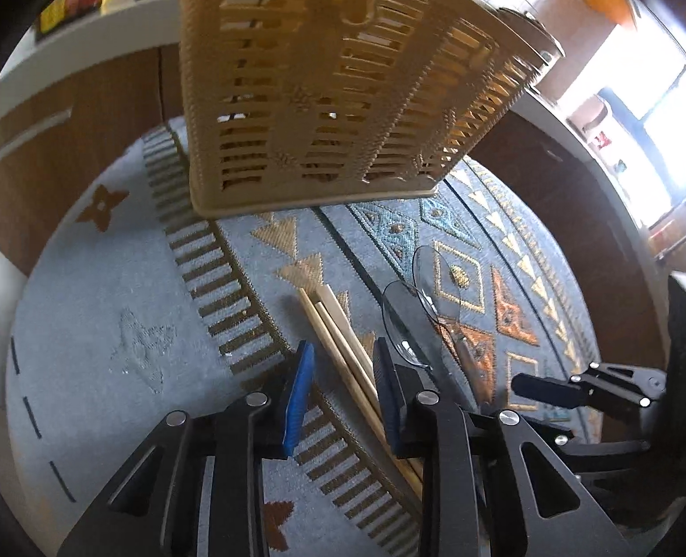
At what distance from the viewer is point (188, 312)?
0.120 m

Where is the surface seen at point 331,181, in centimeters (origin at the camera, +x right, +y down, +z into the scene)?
(-0.7, -5.8, 15.5)

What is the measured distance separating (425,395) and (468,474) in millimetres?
34

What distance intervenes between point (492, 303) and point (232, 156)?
0.200 m

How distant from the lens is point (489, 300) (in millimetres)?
187

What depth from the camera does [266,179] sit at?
135 mm

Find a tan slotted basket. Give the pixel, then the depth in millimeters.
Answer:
(324, 101), 98 millimeters

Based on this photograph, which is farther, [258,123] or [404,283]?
[404,283]

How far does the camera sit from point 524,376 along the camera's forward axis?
0.490 feet

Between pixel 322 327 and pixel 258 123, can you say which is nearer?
pixel 258 123

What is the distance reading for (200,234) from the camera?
137 mm

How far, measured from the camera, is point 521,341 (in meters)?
0.183

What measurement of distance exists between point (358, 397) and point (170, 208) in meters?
0.153

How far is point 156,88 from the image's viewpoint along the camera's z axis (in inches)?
6.56

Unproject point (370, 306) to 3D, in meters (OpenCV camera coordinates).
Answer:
(0.015, 0.016, 0.153)

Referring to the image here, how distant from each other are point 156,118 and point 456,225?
0.316 metres

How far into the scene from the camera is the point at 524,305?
20.0cm
